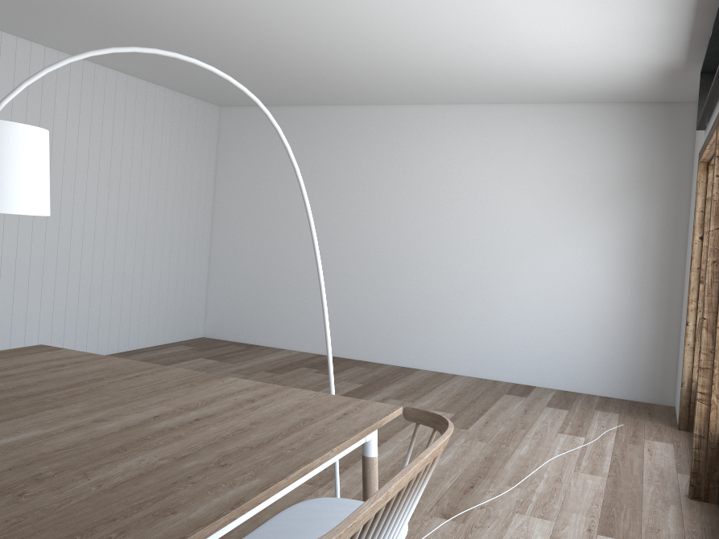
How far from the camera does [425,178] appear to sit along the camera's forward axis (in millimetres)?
7644

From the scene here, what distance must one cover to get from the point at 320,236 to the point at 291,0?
3.93 meters

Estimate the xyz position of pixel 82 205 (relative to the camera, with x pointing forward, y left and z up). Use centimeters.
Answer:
(664, 263, 61)

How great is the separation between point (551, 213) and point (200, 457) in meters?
5.79

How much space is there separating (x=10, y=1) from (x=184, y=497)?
14.5ft

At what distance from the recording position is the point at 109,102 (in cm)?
684

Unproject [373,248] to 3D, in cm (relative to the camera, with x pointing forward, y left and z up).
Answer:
(788, -16, 24)

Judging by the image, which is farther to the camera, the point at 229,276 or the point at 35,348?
the point at 229,276

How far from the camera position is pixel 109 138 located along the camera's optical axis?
6889mm

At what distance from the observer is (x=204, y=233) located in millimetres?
8559

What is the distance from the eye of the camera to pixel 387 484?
172 cm

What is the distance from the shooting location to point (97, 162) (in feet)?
22.2

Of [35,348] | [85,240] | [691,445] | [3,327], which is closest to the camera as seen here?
[35,348]

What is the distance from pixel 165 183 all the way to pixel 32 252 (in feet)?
6.36

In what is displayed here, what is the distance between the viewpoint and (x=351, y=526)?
1.49 m

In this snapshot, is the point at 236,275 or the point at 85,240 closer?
the point at 85,240

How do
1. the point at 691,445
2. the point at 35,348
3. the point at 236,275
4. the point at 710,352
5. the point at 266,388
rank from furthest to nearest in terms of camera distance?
the point at 236,275 > the point at 691,445 > the point at 710,352 > the point at 35,348 > the point at 266,388

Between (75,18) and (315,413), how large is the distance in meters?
3.99

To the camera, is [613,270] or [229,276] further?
[229,276]

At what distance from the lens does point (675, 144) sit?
22.1 feet

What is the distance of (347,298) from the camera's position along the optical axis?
801 centimetres

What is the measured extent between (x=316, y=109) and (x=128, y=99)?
2.12m

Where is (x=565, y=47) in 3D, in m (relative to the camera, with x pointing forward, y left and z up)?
(5.12, -1.48, 1.60)
